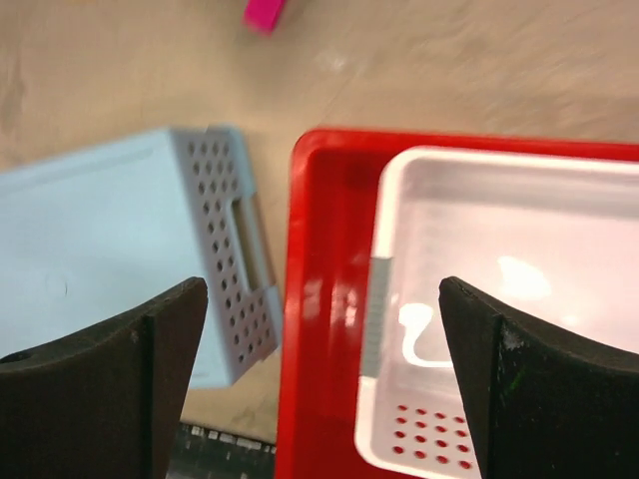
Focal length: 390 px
What's the camera depth reading for the spot at (119,284)? Give it in inches.
=> 11.4 in, roughly.
Could you estimate how far the spot at (403,245) is from the camera? Give it in inches.
=> Around 11.9 in.
Camera distance of the spot at (231,20)? Give it in inches.
=> 12.5 in or so.
